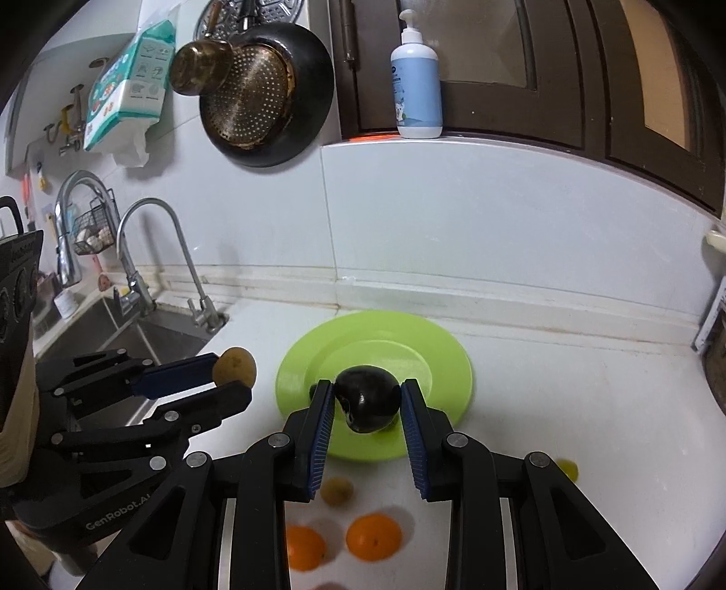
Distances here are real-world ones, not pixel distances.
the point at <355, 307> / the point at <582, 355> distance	35.3 centimetres.
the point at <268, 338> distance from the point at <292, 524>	27.0 centimetres.
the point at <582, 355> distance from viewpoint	30.6 centimetres.
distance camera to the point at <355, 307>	43.6 centimetres.
